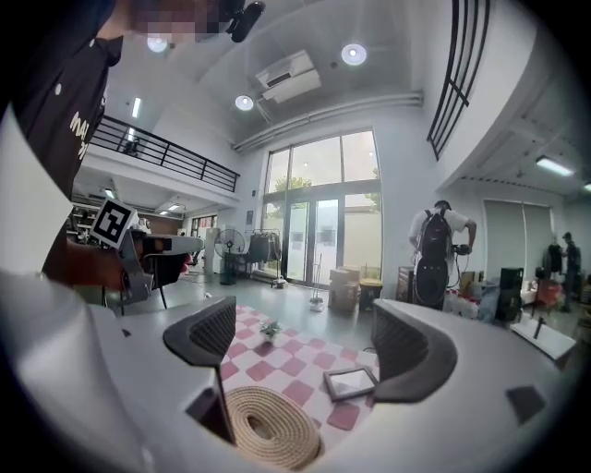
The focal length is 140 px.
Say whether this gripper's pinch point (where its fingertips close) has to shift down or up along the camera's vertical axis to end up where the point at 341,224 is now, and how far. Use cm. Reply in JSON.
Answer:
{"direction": "up", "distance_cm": 25.7}

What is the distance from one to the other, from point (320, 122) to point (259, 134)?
2003 millimetres

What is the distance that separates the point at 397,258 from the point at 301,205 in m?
2.722

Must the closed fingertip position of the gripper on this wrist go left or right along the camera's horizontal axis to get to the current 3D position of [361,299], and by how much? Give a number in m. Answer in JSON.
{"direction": "right", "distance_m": 1.080}

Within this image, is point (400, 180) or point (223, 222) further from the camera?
point (223, 222)

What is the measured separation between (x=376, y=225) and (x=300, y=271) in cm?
222.5

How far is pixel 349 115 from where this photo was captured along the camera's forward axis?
3073mm

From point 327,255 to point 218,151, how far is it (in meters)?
5.019

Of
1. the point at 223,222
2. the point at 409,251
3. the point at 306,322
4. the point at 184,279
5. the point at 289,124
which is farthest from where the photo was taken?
the point at 223,222

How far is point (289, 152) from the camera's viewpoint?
427.7 cm

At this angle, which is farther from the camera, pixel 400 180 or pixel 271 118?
pixel 271 118

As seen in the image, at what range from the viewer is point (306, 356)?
15.78 inches

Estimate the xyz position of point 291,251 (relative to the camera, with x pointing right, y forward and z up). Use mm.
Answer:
(-257, 3895, -546)

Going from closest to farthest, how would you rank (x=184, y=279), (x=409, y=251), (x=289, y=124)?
(x=409, y=251) → (x=184, y=279) → (x=289, y=124)

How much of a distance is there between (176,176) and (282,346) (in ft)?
14.389

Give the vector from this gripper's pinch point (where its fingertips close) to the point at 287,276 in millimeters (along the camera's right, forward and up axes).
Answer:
(-361, 3773, -1220)

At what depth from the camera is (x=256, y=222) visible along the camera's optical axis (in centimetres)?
424.9

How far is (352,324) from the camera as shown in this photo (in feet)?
5.768

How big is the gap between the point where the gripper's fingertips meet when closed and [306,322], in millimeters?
2165

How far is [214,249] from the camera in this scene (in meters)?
4.704

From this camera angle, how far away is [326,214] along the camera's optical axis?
11.501ft

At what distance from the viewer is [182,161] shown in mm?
2976

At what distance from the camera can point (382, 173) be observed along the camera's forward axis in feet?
8.786

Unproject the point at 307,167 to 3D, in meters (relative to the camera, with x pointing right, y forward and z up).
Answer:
(0.197, 3.930, 1.940)

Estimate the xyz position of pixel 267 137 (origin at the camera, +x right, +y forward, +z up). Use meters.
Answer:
(-1.098, 4.015, 3.160)

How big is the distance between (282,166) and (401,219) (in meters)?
3.830

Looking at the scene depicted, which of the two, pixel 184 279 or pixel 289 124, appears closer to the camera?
pixel 184 279
